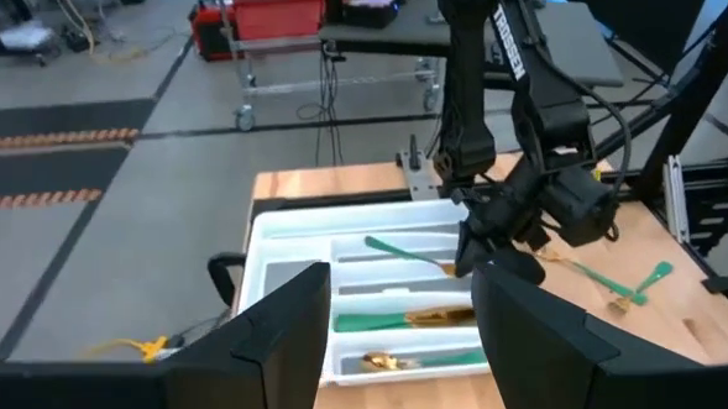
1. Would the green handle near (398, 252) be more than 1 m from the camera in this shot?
no
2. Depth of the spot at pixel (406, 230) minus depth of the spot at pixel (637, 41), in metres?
roughly -2.28 m
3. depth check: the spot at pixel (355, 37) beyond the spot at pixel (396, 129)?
no
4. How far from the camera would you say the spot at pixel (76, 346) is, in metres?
roughly 1.49 m
